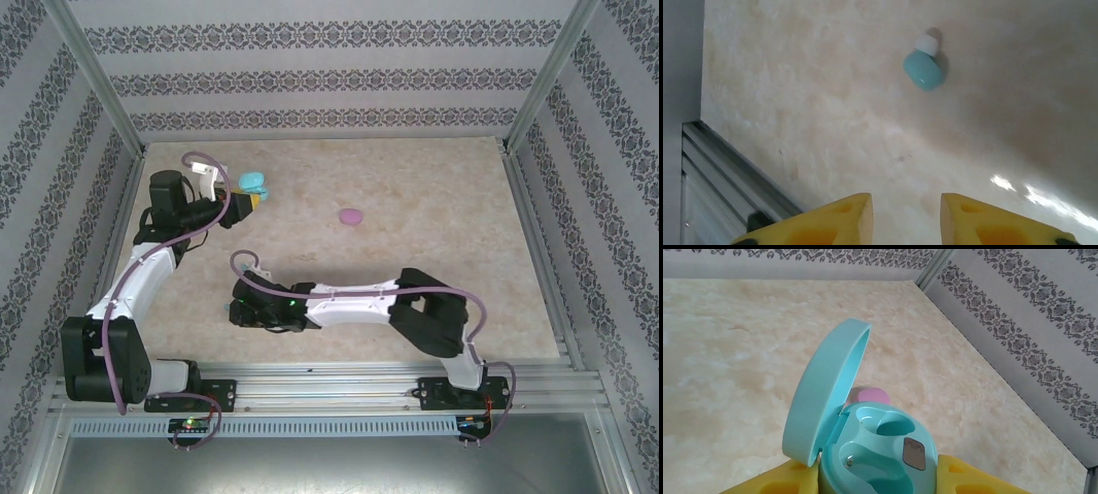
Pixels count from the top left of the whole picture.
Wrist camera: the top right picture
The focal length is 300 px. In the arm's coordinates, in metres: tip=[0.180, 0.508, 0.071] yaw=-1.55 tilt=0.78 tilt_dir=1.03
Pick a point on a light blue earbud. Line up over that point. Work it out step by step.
Light blue earbud: pixel (924, 69)
Going straight down, the gripper lands at: (988, 163)
Error right in the image ~ -0.028 m
Error up in the image ~ 0.045 m
Image right, in the arm's axes = (cos(yaw), sin(yaw)) = (cos(-1.55), sin(-1.55)) = (0.021, -1.000)
Image up, in the arm's axes = (-sin(yaw), cos(yaw)) = (1.000, 0.021)
Move = error right * image right + error up * image up = -0.028 * (0.021, -1.000) + 0.045 * (1.000, 0.021) = (0.044, 0.029) m
New position = tip + move = (0.180, 0.508) + (0.044, 0.029) = (0.224, 0.537) m
Distance to move = sqrt(0.044**2 + 0.029**2) = 0.053 m
Lined up already (within 0.02 m)? 0.053 >= 0.02, so no
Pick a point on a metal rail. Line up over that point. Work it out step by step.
Metal rail: pixel (732, 172)
Going straight down, the gripper lands at: (988, 163)
Error right in the image ~ -0.286 m
Error up in the image ~ -0.062 m
Image right, in the arm's axes = (cos(yaw), sin(yaw)) = (cos(-1.55), sin(-1.55)) = (0.021, -1.000)
Image up, in the arm's axes = (-sin(yaw), cos(yaw)) = (1.000, 0.021)
Move = error right * image right + error up * image up = -0.286 * (0.021, -1.000) + (-0.062) * (1.000, 0.021) = (-0.068, 0.285) m
New position = tip + move = (0.180, 0.508) + (-0.068, 0.285) = (0.112, 0.793) m
Distance to move = sqrt((-0.068)**2 + 0.285**2) = 0.293 m
Lined up already (within 0.02 m)? 0.293 >= 0.02, so no
